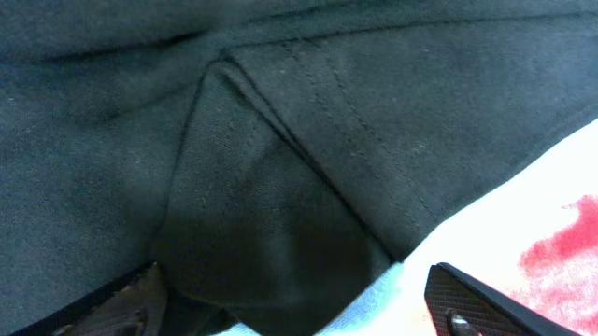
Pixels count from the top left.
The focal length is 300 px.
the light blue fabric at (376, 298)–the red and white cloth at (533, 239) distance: 6.5 cm
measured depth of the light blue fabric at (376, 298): 11.5 cm
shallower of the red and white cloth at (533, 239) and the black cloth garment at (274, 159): the black cloth garment
